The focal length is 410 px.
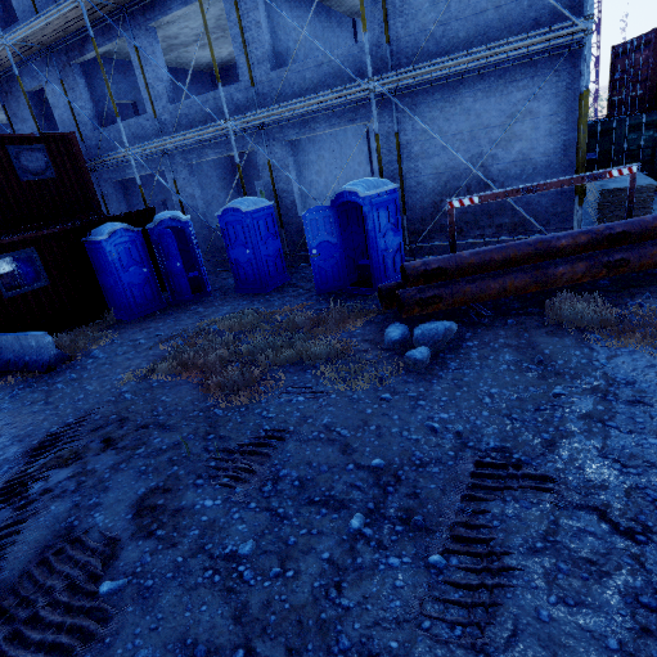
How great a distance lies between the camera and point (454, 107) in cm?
998

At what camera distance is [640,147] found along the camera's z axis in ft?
46.5

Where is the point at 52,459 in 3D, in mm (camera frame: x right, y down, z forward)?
(-3589, 1705, 5268)

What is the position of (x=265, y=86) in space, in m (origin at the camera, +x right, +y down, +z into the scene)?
(-1.81, -6.90, 11.75)

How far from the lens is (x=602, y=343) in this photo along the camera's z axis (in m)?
5.67

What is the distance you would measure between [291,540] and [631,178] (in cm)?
871

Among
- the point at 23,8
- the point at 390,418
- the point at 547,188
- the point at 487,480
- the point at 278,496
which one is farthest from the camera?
the point at 23,8

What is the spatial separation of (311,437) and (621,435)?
3161mm

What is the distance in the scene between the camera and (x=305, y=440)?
191 inches

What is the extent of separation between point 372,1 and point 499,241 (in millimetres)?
6531

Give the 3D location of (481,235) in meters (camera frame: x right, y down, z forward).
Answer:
(4.01, -2.42, 10.88)

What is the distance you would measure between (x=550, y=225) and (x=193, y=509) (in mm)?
10035

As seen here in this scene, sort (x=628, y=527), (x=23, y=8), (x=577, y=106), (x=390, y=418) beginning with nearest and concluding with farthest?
(x=628, y=527), (x=390, y=418), (x=577, y=106), (x=23, y=8)

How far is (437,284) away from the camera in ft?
23.6

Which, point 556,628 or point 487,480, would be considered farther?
point 487,480

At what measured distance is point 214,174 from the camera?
21337 millimetres

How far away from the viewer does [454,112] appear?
32.9ft

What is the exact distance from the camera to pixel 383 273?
30.1 feet

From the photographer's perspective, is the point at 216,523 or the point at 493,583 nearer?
the point at 493,583

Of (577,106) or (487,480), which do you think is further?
(577,106)

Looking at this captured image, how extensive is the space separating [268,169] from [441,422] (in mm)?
10562

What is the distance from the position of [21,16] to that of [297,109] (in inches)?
499

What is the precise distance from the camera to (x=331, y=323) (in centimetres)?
767
